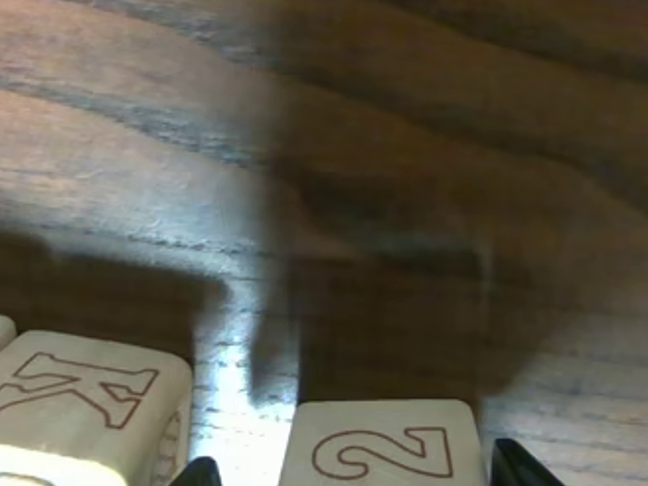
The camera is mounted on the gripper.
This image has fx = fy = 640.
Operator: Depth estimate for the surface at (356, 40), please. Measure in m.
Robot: 0.091 meters.
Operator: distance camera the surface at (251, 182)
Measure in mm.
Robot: 98 millimeters.
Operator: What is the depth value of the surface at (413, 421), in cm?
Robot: 9.9 centimeters.
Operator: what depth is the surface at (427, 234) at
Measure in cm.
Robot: 9.8 centimeters.
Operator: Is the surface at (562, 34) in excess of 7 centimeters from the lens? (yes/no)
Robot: Yes.
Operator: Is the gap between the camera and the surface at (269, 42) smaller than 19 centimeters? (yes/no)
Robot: Yes.
